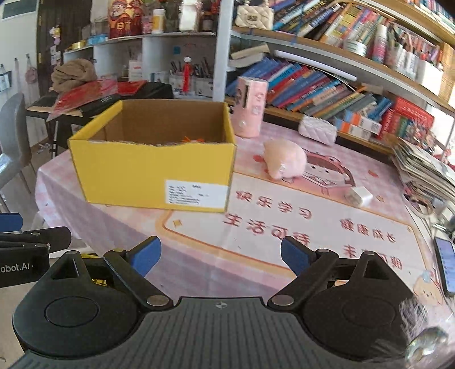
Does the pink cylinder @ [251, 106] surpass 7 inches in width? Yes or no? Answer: No
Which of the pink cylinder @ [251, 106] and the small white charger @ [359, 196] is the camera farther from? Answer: The pink cylinder
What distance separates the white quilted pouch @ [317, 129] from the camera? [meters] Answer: Approximately 0.583 meters
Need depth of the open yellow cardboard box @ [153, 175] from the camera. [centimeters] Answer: Approximately 28.1 centimeters
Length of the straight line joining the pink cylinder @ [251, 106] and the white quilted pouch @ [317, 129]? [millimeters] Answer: Approximately 231 millimeters
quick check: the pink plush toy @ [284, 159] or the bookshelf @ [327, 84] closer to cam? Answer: The pink plush toy
